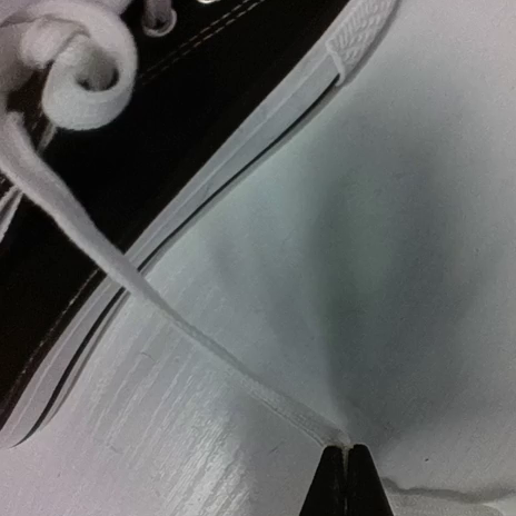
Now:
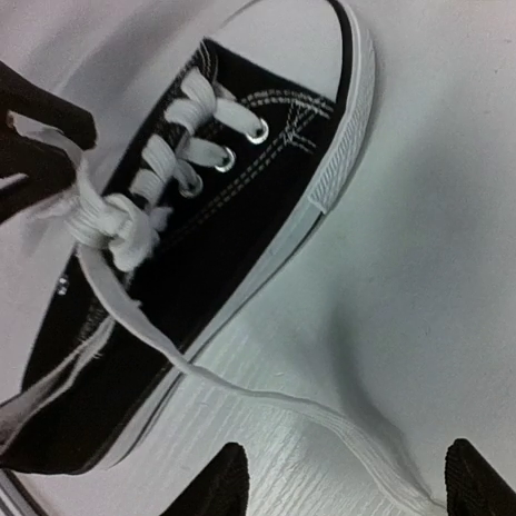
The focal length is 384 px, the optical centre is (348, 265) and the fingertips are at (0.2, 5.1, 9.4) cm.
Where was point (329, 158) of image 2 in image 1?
out of view
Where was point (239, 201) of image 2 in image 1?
[235, 33]
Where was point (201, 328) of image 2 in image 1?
[147, 222]
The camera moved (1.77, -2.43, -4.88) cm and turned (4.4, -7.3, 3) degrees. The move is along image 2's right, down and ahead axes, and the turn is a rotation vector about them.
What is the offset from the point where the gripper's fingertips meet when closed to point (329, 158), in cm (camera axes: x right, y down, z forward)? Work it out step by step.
In image 1: out of view, so can't triangulate
Depth by eye ≈ 13.8 cm
Right of the camera = (x - centre x) × depth / focal length = (329 - 348) × 13.8 / 384 = -0.7 cm
Down from the camera = (y - centre y) × depth / focal length = (158 - 265) × 13.8 / 384 = -3.8 cm
Offset = (right, down, depth) - fingertips = (-0.7, -3.8, 13.8) - (0.2, 5.1, 9.4) = (-0.9, -8.9, 4.4) cm
Between the fingers? no
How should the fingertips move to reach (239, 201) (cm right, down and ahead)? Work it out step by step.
In image 1: (235, 33)
Lens distortion: too large to triangulate
Depth by eye ≈ 13.4 cm
Right of the camera = (x - centre x) × depth / focal length = (239 - 348) × 13.4 / 384 = -3.8 cm
Down from the camera = (y - centre y) × depth / focal length = (201 - 265) × 13.4 / 384 = -2.2 cm
Offset = (right, down, depth) - fingertips = (-3.8, -2.2, 13.4) - (0.2, 5.1, 9.4) = (-4.0, -7.3, 4.0) cm
Between the fingers? no
